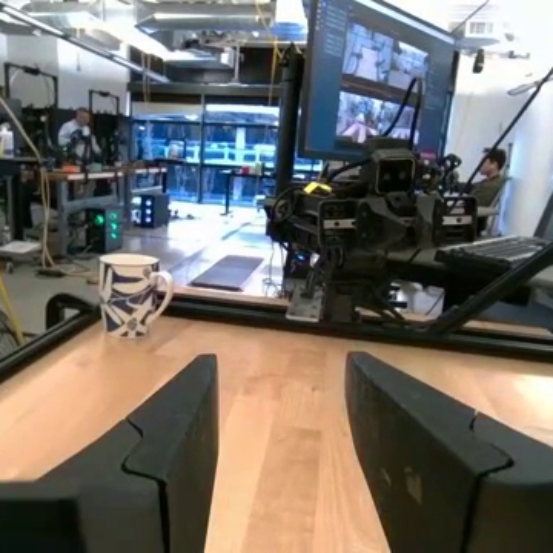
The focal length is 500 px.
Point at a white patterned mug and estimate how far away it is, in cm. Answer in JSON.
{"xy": [134, 292], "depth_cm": 66.5}
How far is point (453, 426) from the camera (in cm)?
7.0
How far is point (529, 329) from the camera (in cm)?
76.8
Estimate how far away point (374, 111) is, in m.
1.305
